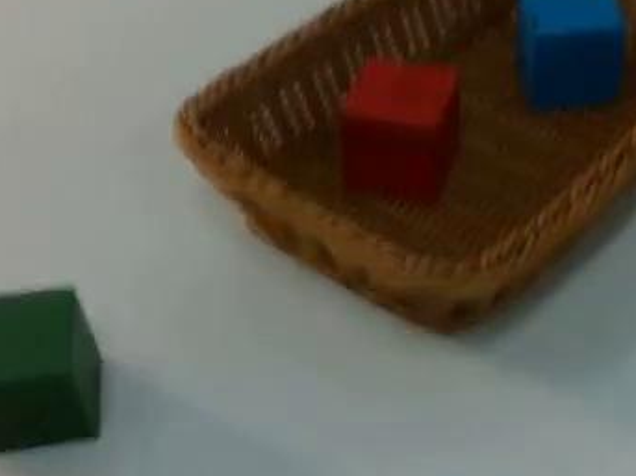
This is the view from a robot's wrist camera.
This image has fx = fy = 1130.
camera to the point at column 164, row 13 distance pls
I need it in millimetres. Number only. 738
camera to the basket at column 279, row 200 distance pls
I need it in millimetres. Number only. 501
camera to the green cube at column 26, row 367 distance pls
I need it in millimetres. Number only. 465
